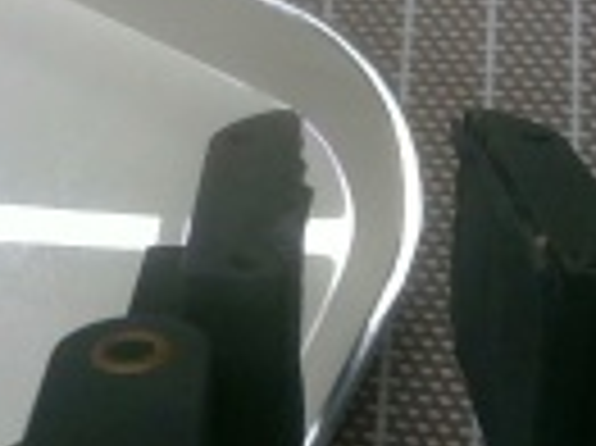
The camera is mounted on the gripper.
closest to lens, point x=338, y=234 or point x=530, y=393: point x=530, y=393
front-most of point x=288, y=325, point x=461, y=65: point x=288, y=325
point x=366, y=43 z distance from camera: 15.4 cm
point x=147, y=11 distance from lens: 15.4 cm
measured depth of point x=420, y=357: 14.2 cm
